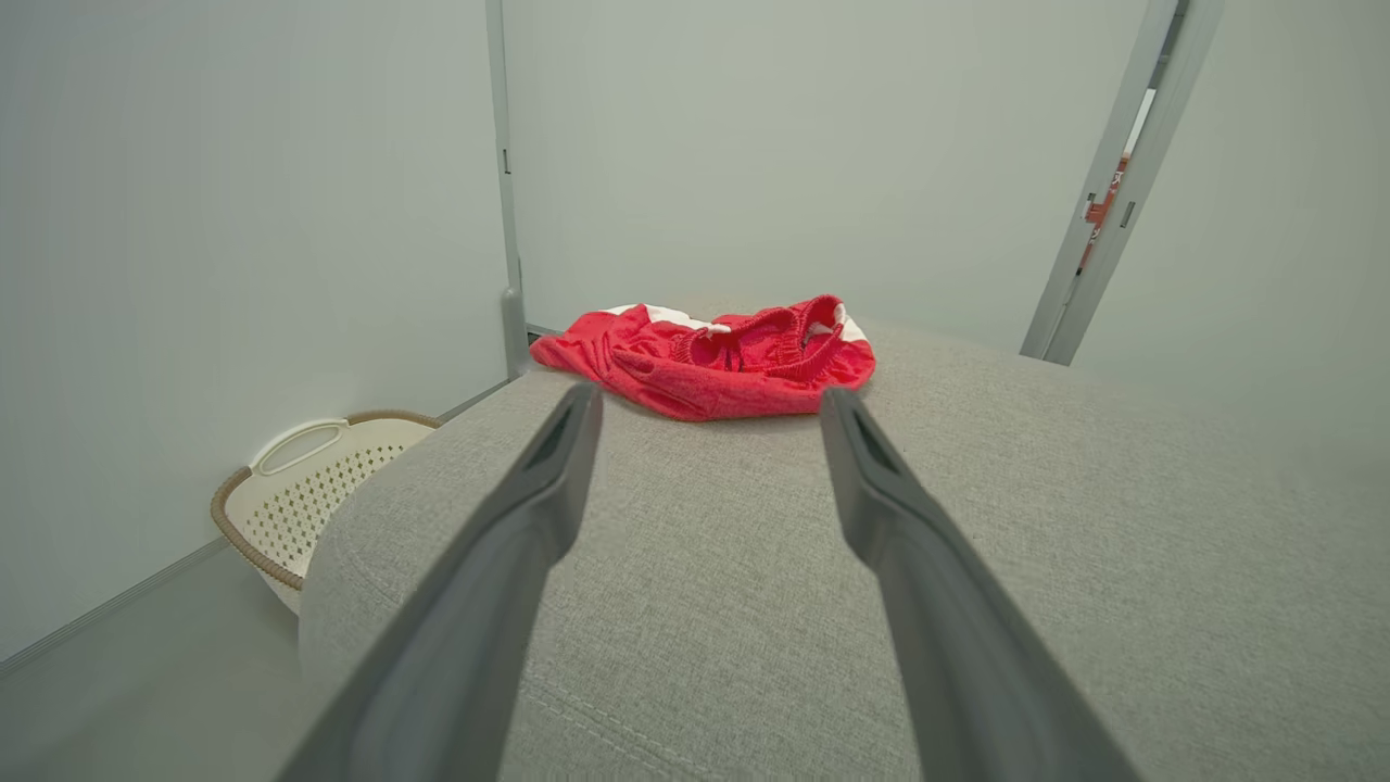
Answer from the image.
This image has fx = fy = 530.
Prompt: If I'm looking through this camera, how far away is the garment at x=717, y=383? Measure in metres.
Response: Close to 0.349m.

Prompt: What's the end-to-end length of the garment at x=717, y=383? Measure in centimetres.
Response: Looks like 25.6cm.

